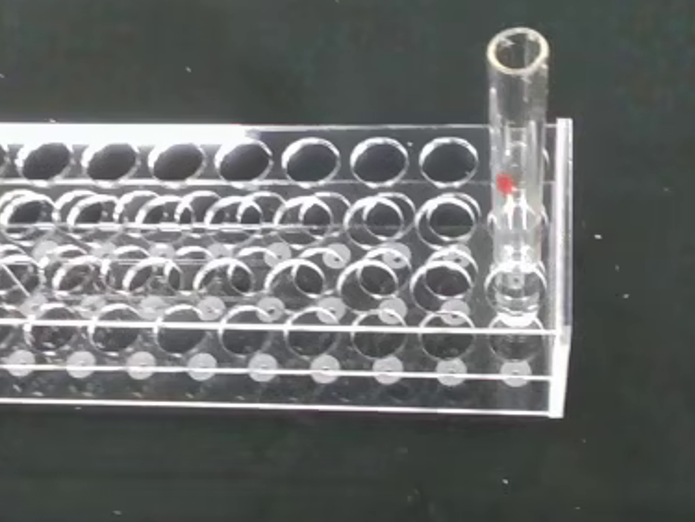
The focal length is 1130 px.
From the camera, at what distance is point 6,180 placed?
1.422 ft

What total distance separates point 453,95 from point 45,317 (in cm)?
19.3

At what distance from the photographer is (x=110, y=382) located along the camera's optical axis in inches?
17.17

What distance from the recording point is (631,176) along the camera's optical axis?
0.458m

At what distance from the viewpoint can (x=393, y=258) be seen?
0.416 metres

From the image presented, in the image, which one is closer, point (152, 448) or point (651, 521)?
point (651, 521)

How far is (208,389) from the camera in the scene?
1.412 ft

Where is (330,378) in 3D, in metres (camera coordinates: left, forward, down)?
(0.006, 0.425, 0.045)

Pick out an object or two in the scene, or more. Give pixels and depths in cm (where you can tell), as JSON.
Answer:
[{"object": "test tube", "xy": [514, 171], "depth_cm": 34.1}, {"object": "clear rack", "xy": [212, 263]}]

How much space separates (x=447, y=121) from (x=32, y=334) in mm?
190

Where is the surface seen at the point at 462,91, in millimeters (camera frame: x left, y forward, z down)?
(-49, 490, -73)

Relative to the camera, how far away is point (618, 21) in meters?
0.500

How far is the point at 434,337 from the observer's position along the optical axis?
1.346 ft

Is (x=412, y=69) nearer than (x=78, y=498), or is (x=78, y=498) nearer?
(x=78, y=498)

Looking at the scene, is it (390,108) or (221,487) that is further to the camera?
(390,108)

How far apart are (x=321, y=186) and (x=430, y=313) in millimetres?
63

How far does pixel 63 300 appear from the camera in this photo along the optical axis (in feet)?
1.415

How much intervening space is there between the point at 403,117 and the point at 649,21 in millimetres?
116
